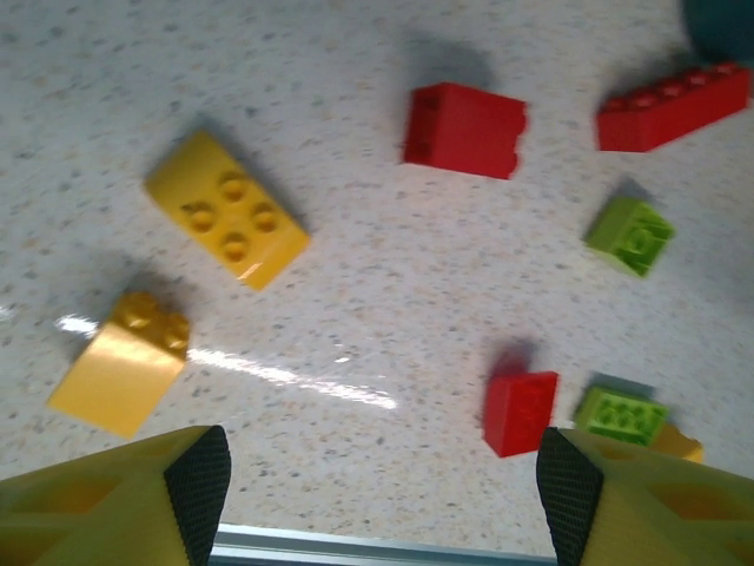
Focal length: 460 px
finger-to-yellow brick gap (centimetres): 11.2
